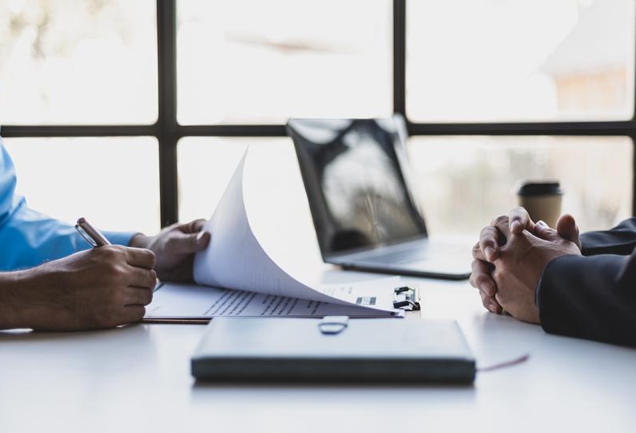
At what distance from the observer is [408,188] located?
1.67m

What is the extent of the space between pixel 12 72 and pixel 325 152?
3.33 ft

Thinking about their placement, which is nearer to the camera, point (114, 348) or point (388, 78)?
point (114, 348)

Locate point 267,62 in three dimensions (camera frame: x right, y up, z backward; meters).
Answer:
(-0.14, 0.44, -1.87)

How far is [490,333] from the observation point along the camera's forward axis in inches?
34.0

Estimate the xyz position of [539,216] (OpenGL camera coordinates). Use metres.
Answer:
(0.50, 0.00, -1.47)

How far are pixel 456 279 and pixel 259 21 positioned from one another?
1.03 meters

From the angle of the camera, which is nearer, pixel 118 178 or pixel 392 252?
pixel 392 252

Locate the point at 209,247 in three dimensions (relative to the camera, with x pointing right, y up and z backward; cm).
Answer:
(-19, -5, -112)

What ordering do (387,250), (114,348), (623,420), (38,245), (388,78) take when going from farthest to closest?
1. (388,78)
2. (387,250)
3. (38,245)
4. (114,348)
5. (623,420)

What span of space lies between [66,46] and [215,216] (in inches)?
41.5

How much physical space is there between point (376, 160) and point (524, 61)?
57cm

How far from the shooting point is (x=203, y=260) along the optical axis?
1125 mm

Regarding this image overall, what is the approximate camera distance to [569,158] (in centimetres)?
183

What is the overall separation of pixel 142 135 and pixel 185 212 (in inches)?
9.7

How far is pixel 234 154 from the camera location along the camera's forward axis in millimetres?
1899

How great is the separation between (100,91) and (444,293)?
4.06 ft

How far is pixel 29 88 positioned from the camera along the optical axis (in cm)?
187

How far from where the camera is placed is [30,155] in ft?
6.24

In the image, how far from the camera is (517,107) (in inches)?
72.1

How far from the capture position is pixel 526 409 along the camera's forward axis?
591 mm

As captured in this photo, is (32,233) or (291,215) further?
(291,215)

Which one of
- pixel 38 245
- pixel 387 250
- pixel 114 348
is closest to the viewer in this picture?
pixel 114 348
